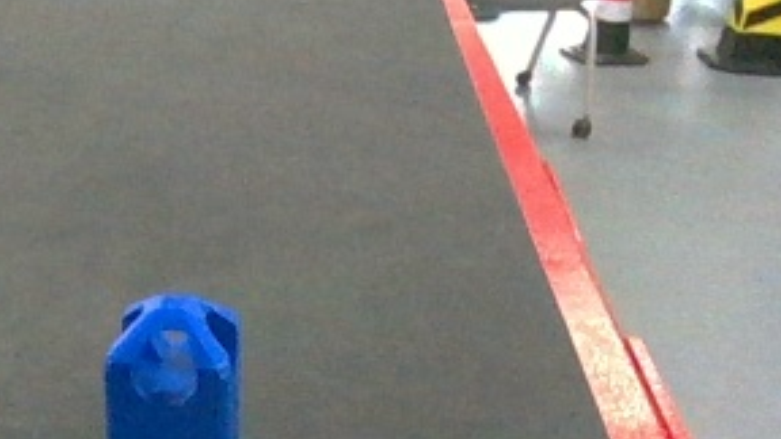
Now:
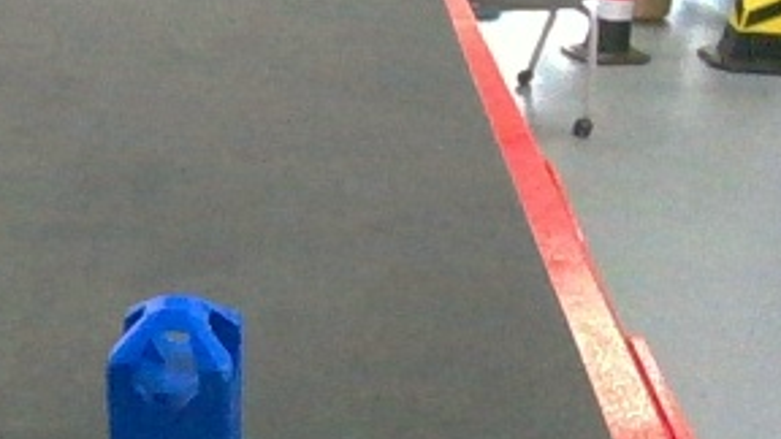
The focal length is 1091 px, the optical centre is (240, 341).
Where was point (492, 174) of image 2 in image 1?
[489, 175]
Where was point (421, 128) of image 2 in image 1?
[419, 129]
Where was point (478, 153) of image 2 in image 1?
[476, 153]
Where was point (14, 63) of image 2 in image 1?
[13, 64]
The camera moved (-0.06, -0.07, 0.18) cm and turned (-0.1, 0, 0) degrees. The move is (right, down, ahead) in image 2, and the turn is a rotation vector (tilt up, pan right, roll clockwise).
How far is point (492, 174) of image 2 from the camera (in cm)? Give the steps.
In image 1: (489, 175)
Lens distortion: small
With the camera's turn undone = (489, 175) rotated by (0.1, 0, 0) degrees = (489, 173)
Parallax in x = 489 − 492 = -3 px, too small to triangulate
Depth by eye ≈ 79.2 cm
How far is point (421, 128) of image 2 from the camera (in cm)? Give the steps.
In image 1: (419, 129)
Lens distortion: small
With the camera's turn undone = (419, 129) rotated by (0.1, 0, 0) degrees = (419, 127)
Parallax in x = 419 − 421 = -2 px, too small to triangulate
Depth by eye ≈ 87.3 cm
